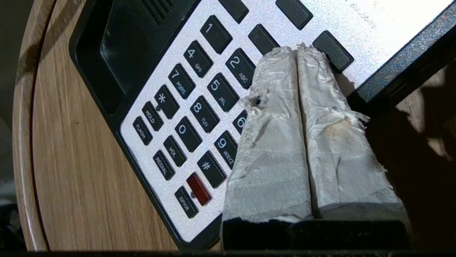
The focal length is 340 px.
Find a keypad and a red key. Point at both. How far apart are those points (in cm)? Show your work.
Keypad: at (197, 57), depth ≈ 16.2 cm
Red key: at (194, 181), depth ≈ 16.8 cm
Offset in the image plane ≈ 6.1 cm
Depth offset = 16.8 - 16.2 = 0.6 cm
Distance = sqrt(offset in the image plane^2 + depth offset^2) = sqrt(6.1^2 + 0.6^2) = 6.1 cm
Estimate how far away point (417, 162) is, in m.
0.155
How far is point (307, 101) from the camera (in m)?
0.097
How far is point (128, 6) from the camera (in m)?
0.185
